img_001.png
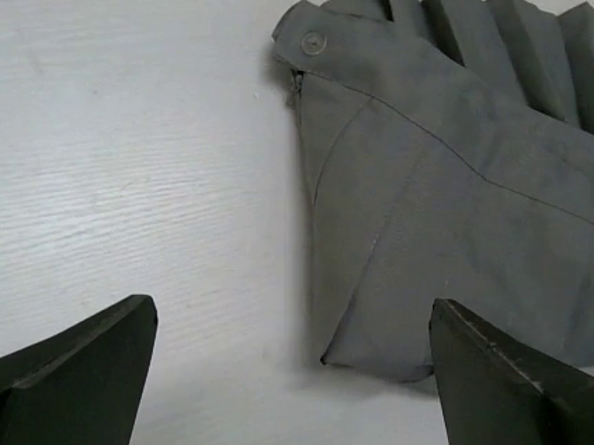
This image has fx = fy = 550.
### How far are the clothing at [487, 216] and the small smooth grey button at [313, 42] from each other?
About 14.0 cm

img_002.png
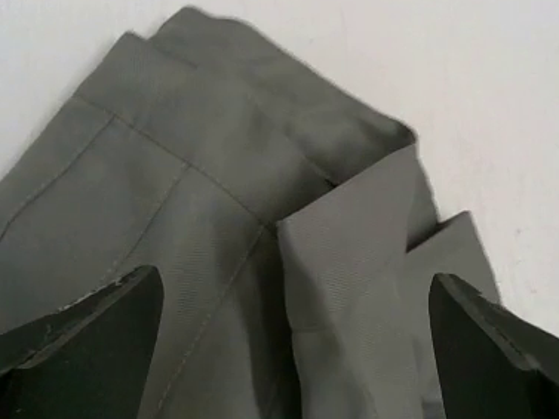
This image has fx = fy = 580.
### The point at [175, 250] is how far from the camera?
About 26.2 cm

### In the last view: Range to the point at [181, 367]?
About 25.7 cm

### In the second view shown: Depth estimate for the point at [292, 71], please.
About 30.6 cm

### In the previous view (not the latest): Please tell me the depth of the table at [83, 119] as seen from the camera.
About 28.4 cm

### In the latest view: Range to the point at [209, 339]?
About 26.4 cm

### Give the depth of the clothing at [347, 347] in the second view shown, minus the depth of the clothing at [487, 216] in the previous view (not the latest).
-5.8 cm

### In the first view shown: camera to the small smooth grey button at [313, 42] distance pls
About 31.1 cm

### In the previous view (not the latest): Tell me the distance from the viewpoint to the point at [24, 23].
About 28.6 cm

